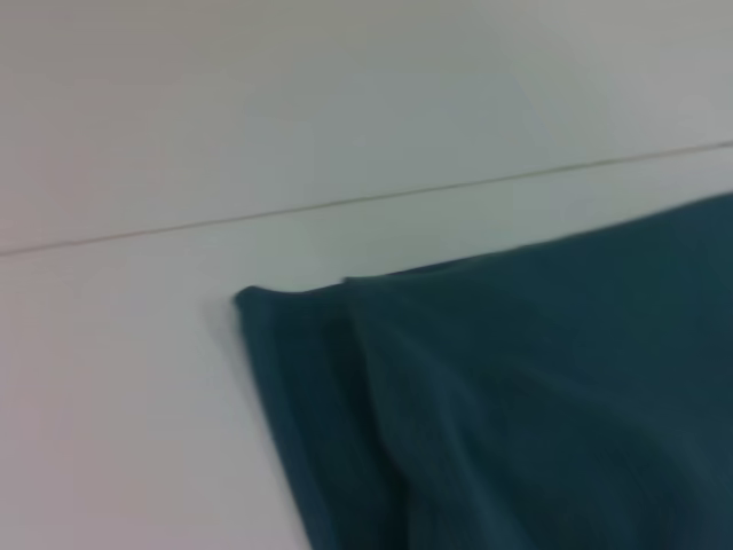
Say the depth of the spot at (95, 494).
0.250m
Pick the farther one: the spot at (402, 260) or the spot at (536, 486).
the spot at (402, 260)
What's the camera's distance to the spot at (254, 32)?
0.475m
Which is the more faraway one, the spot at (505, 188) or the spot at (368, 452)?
the spot at (505, 188)
